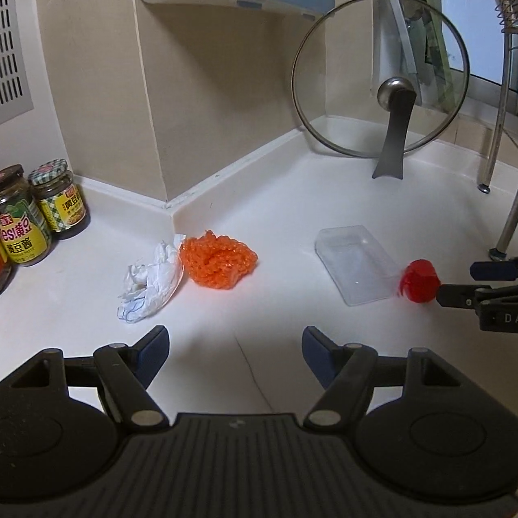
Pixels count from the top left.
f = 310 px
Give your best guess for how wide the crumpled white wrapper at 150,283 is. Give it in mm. Approx. 46 millimeters.
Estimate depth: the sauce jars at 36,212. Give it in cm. Approx. 32.7 centimeters.
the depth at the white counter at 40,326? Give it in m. Approx. 0.261 meters.
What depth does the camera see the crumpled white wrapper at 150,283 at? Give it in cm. Approx. 25.8 centimeters.
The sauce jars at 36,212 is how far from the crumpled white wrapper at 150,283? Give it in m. Approx. 0.210 meters.
